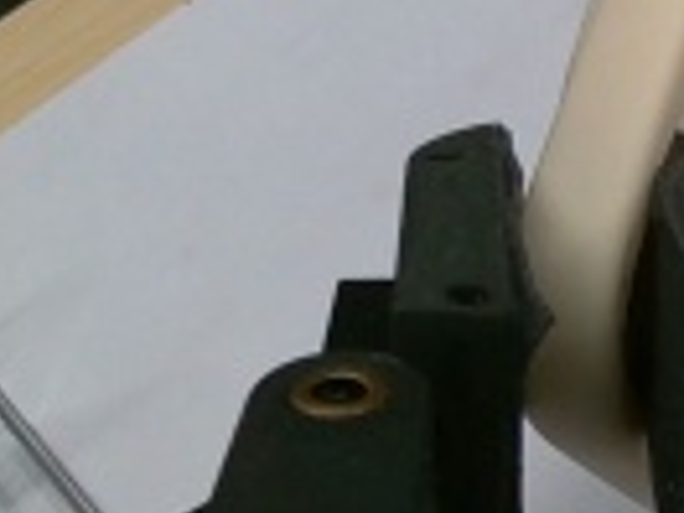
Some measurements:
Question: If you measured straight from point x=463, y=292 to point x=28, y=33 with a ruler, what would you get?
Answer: 451 millimeters

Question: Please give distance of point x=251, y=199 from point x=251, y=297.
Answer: 41 millimeters

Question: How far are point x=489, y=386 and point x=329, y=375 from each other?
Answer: 12 millimeters

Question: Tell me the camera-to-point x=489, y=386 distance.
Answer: 82 millimeters

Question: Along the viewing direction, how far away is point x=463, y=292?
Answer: 86 millimeters

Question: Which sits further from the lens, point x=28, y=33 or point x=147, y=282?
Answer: point x=28, y=33

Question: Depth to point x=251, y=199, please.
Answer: 372 millimeters

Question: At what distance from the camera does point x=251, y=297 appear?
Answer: 345 millimeters

